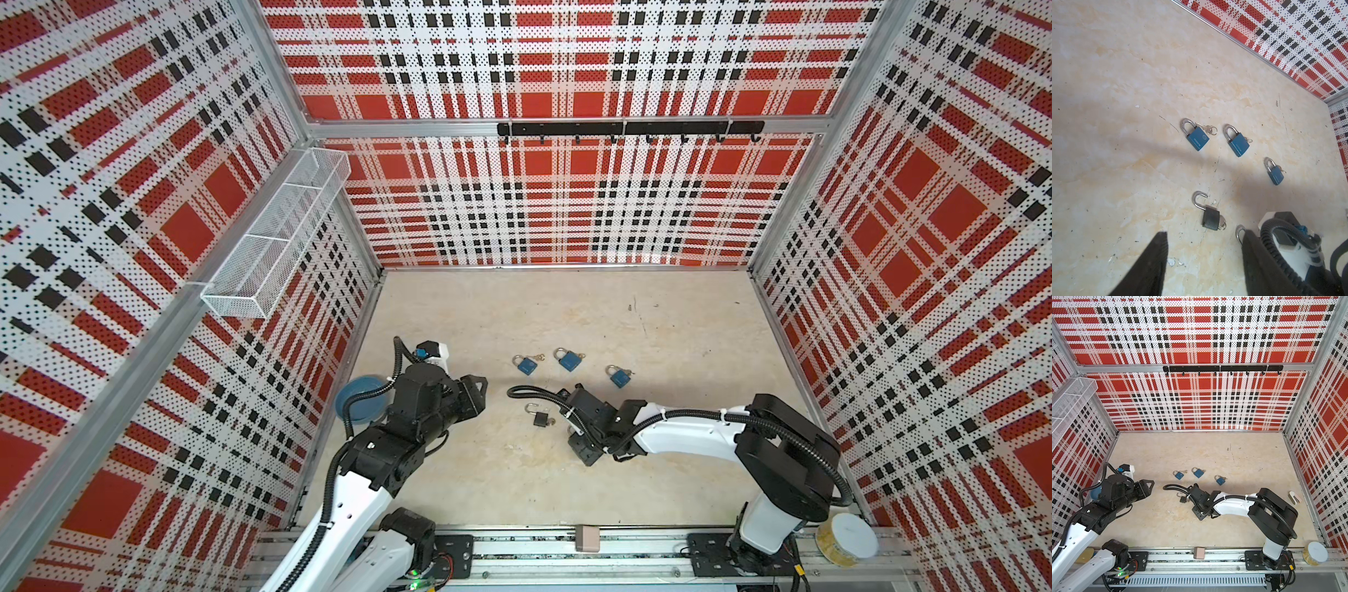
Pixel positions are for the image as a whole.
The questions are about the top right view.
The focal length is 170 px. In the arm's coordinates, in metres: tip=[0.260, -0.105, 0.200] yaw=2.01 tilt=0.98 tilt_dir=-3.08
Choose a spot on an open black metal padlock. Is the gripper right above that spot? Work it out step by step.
Open black metal padlock: pixel (1211, 218)
Spot straight below the gripper: (1139, 232)
Gap right in the picture: about 0.118 m
Gap up in the picture: about 0.020 m
Picture right, in the arm's axes = (cos(yaw), sin(yaw)) = (cos(2.01), sin(2.01)) = (-0.425, 0.905)
Picture up, in the arm's axes = (-sin(yaw), cos(yaw)) = (-0.905, -0.425)
Move = gap right * picture right + gap up * picture up = 0.118 * (-0.425, 0.905) + 0.020 * (-0.905, -0.425) = (-0.068, 0.098) m
New position = tip + move = (0.260, -0.105) + (-0.068, 0.098) = (0.192, -0.007) m
Length of the move = sqrt((-0.068)^2 + 0.098^2) = 0.119 m
Lined up (within 0.02 m)? 0.119 >= 0.02, so no
